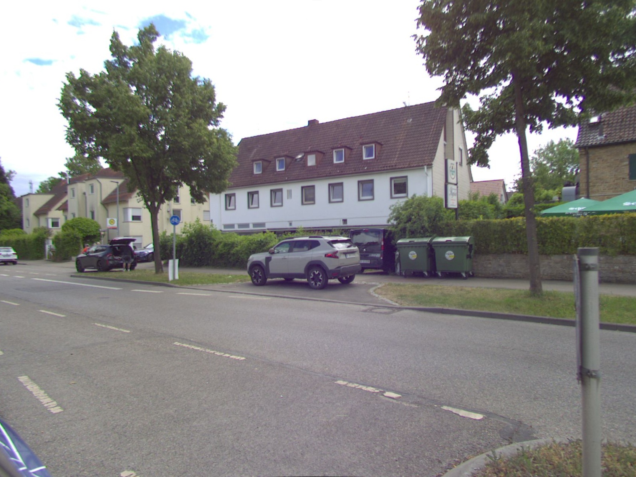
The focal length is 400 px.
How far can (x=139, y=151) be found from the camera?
1575 cm

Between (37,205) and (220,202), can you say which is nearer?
(220,202)

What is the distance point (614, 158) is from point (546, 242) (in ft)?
46.8

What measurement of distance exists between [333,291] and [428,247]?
4.22m

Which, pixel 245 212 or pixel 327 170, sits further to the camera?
pixel 245 212

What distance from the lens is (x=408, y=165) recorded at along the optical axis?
26.3 meters

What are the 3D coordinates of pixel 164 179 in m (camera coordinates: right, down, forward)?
(-7.05, -2.65, 18.27)

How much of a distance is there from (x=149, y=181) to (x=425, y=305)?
1460cm

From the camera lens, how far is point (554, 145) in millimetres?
55407

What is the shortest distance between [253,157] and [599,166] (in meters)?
26.8

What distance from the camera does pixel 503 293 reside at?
32.5ft

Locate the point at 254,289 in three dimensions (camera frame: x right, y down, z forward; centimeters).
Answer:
(-209, 166, 1323)

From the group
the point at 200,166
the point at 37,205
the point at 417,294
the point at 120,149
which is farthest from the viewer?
the point at 37,205

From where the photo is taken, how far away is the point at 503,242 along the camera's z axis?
13.5 meters

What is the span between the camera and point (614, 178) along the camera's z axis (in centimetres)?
2243

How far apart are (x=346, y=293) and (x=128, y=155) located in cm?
1005

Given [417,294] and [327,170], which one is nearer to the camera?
[417,294]

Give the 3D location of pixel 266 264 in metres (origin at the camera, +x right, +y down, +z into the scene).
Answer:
(-1.74, 0.85, 13.56)

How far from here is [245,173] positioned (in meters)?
35.9

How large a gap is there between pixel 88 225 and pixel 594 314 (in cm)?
4170

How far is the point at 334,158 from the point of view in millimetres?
30494

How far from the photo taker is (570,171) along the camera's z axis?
50342 millimetres

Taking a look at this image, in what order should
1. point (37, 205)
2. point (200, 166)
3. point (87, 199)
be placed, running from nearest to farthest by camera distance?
point (200, 166) < point (87, 199) < point (37, 205)
